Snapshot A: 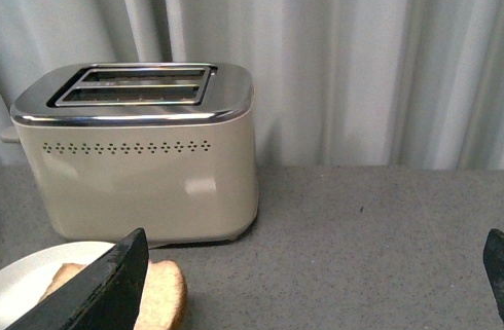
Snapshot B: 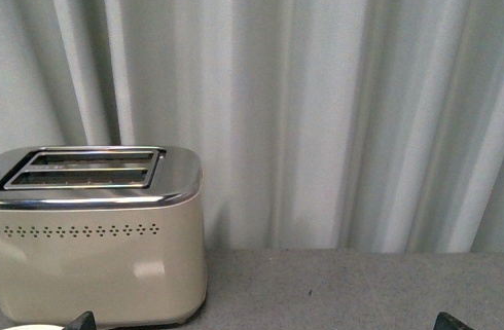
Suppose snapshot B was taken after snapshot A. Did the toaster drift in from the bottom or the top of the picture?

The top.

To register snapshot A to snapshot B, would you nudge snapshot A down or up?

Down.

